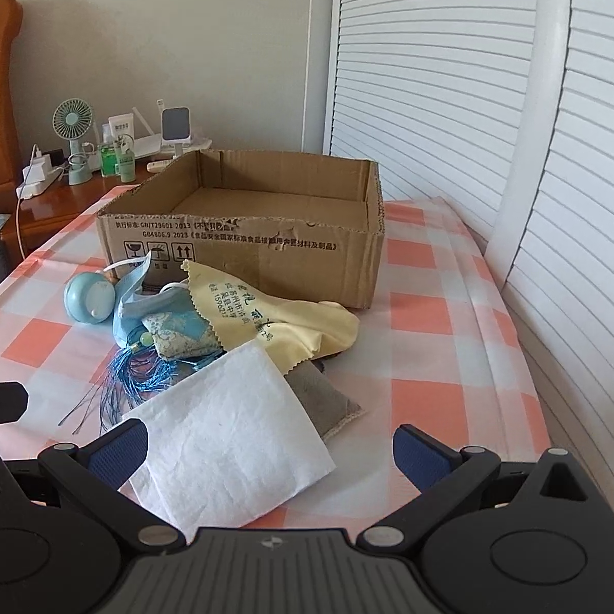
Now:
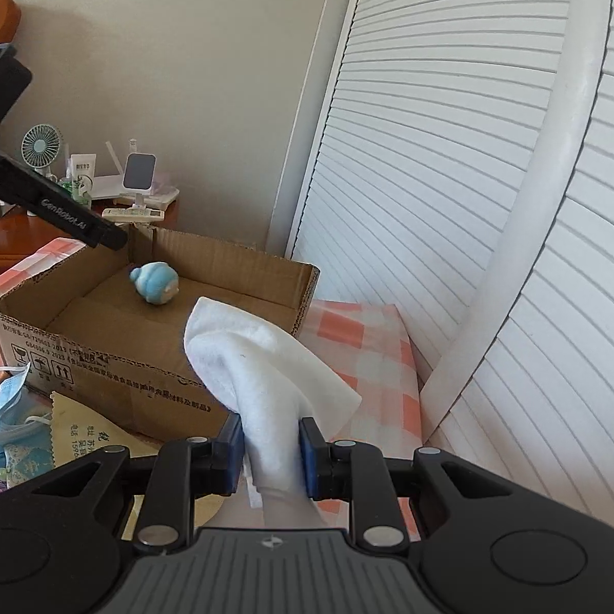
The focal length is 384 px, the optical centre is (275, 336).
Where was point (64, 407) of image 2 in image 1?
[199, 271]
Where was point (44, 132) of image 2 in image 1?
[74, 105]
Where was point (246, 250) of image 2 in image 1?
[309, 155]
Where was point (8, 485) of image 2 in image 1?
[158, 349]
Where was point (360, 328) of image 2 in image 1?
[420, 211]
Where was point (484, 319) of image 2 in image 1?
[526, 177]
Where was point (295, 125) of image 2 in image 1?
[308, 66]
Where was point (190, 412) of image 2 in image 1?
[316, 255]
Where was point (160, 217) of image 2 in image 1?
hidden
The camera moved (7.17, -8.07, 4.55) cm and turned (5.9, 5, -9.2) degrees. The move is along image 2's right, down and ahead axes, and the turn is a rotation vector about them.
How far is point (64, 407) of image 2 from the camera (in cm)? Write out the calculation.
In image 1: (199, 271)
Lens distortion: too large to triangulate
Estimated depth ≈ 23.8 cm
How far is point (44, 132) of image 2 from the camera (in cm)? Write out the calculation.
In image 1: (74, 105)
Lens distortion: too large to triangulate
Estimated depth ≈ 63.7 cm
